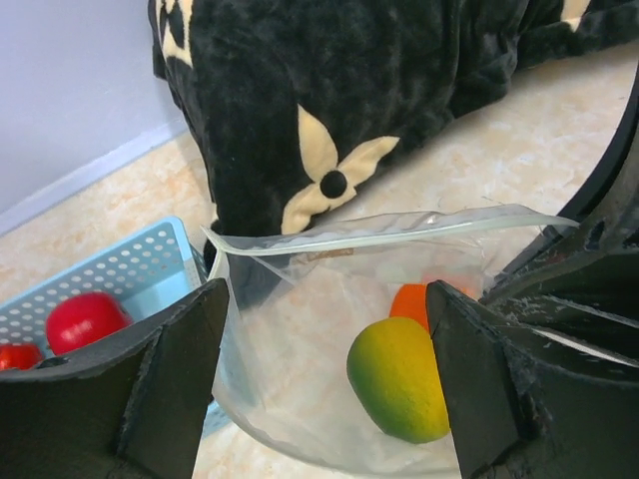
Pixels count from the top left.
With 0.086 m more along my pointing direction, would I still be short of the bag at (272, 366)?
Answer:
no
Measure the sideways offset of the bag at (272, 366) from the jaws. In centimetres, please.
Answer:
5.3 cm to the left
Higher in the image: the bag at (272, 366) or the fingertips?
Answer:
the fingertips
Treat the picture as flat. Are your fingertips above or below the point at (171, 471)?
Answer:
above
